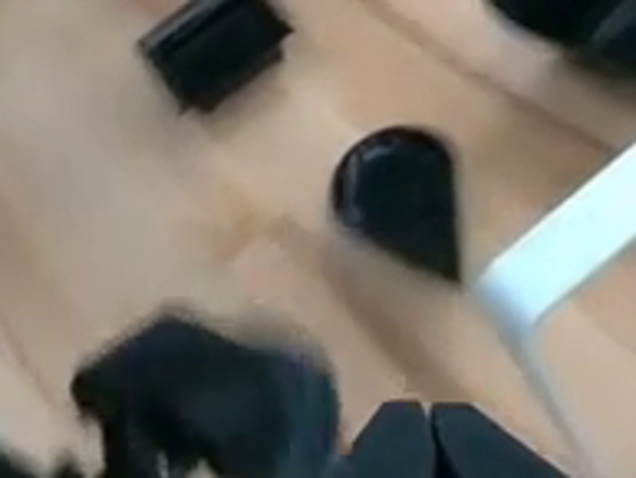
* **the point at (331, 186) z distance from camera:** 432 mm.
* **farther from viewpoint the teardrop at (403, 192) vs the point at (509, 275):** The teardrop at (403, 192).
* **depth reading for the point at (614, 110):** 393 mm.
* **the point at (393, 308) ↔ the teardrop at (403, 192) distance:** 44 mm.
